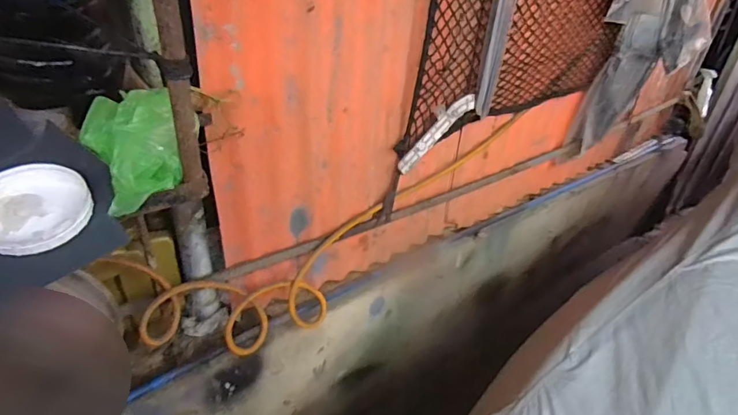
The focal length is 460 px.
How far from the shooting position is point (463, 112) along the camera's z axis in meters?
1.18

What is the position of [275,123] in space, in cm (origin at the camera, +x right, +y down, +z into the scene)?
(-18.9, -17.0, 92.9)

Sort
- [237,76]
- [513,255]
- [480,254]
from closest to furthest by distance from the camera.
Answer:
[237,76] → [480,254] → [513,255]

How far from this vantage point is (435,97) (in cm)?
110.6

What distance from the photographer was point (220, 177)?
0.90 m

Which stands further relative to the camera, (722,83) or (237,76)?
(722,83)

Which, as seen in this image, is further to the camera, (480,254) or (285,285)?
(480,254)

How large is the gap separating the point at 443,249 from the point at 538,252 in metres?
0.65

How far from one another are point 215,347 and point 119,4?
28.08 inches

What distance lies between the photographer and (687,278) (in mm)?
958

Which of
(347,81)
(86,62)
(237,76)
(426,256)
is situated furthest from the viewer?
(426,256)

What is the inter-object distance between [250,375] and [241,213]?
40.9cm

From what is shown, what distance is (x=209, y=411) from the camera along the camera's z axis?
107.1 centimetres

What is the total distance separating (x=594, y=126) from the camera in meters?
1.59

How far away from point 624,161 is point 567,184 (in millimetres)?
386

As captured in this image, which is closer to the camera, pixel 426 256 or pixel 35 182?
pixel 35 182

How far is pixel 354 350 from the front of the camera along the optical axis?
1.34 m

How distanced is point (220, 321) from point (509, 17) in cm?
99.6

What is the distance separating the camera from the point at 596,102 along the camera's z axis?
60.06 inches

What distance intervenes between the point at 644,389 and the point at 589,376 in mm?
87

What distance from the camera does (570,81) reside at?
146.1 cm

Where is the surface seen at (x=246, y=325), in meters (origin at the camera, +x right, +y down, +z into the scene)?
(-0.289, 0.278, 1.082)

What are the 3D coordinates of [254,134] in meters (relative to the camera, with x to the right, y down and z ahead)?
(-0.228, -0.144, 0.909)
